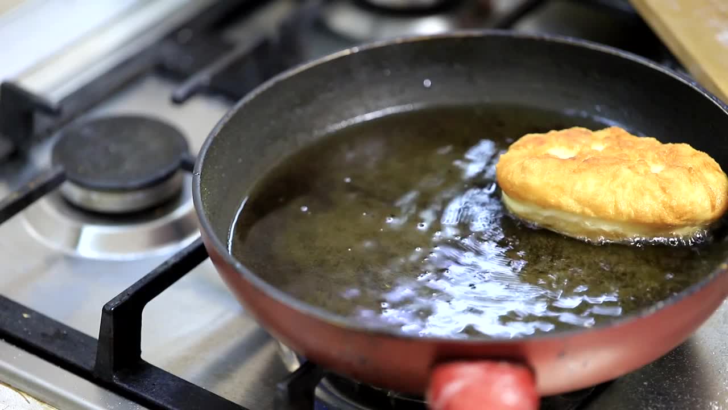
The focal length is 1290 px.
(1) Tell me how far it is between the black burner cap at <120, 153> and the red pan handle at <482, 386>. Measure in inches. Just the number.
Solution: 11.8
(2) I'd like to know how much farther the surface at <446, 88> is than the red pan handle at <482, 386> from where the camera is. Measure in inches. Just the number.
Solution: 9.0
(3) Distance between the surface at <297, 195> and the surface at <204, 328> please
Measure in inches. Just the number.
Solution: 3.1
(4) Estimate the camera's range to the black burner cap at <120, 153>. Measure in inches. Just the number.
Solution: 27.1
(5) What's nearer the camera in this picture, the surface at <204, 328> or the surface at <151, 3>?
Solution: surface at <204, 328>
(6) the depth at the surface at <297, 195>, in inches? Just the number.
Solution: 24.5
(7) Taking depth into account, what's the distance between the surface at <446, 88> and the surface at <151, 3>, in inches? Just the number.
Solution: 9.3
